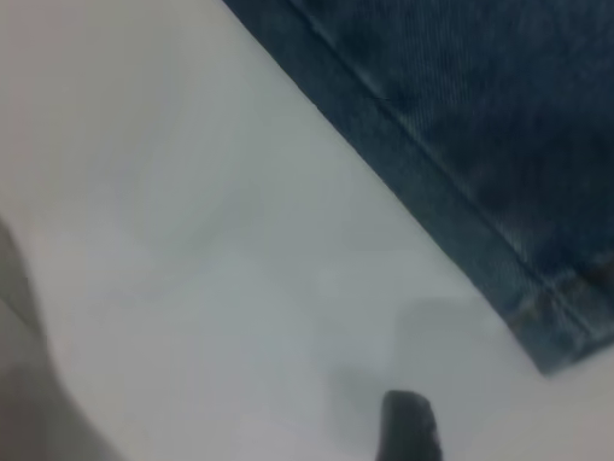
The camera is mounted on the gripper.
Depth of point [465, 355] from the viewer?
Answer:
21.4 cm
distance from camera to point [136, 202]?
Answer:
22.7 cm
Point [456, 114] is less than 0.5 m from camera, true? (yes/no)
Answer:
yes
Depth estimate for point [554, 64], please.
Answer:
20.0 cm
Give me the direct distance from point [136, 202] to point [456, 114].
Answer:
9.9 cm
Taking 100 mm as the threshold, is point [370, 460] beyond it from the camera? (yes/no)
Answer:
yes
